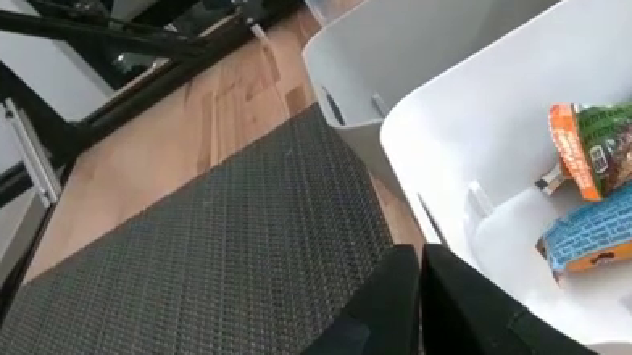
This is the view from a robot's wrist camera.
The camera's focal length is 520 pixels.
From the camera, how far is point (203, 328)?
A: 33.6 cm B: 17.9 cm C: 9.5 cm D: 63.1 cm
A

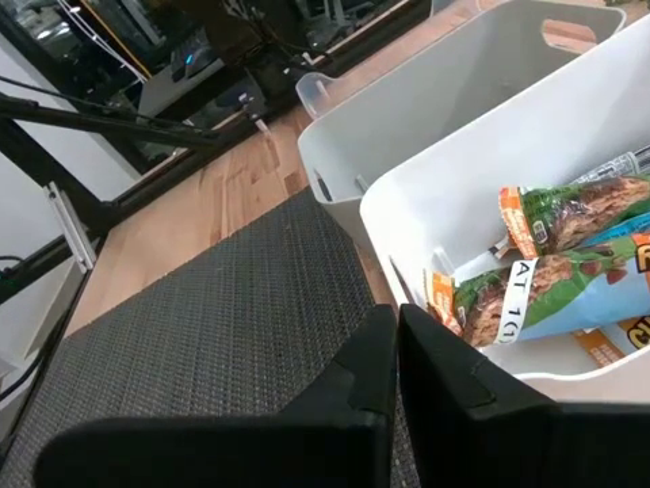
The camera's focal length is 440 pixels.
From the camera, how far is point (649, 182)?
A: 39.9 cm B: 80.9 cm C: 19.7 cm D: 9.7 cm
C

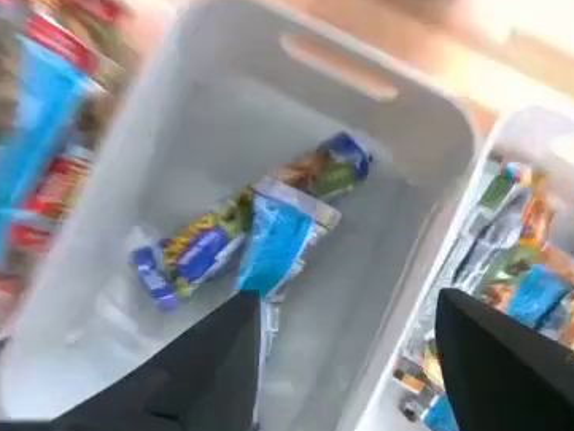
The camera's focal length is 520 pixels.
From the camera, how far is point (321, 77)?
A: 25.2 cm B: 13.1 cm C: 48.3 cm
A

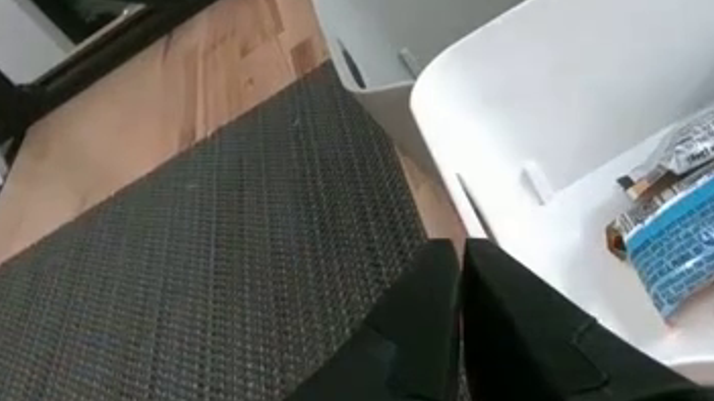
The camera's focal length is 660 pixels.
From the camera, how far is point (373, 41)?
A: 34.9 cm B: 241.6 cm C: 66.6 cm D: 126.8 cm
A

